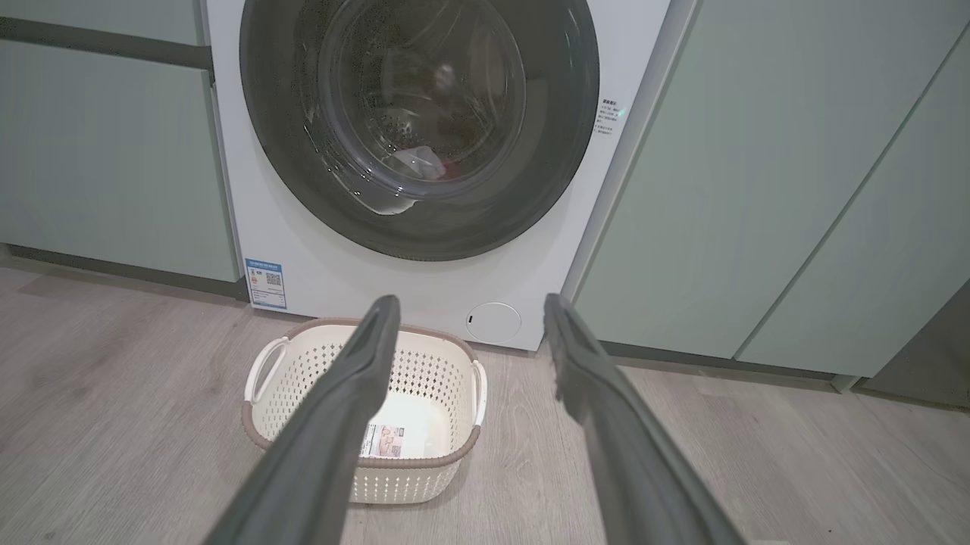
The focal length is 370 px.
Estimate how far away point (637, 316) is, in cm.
76.2
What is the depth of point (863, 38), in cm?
49.0
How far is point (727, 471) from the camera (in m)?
0.67
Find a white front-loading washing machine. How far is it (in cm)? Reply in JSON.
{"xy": [422, 114], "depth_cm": 57.5}
